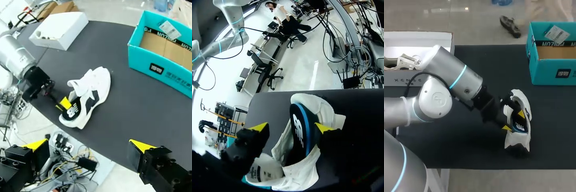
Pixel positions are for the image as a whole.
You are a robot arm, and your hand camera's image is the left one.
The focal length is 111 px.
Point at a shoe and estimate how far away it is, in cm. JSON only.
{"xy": [88, 91], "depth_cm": 40.6}
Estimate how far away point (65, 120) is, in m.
0.40
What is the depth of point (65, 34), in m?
0.55
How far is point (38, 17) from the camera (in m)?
1.80
